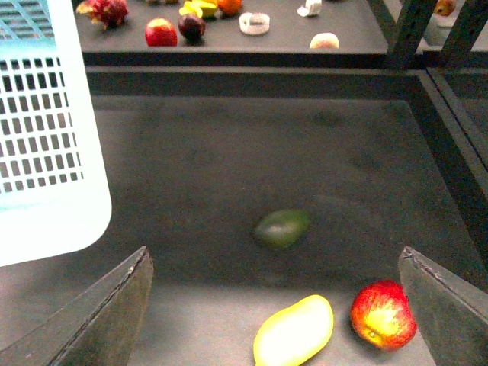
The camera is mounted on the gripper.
Compared with the smooth dark green fruit at <282, 228>, the red apple at <382, 318> sits to the right in the photo.
In this shot, the vertical image direction of the red apple at <382, 318> with respect to the smooth dark green fruit at <282, 228> is down.
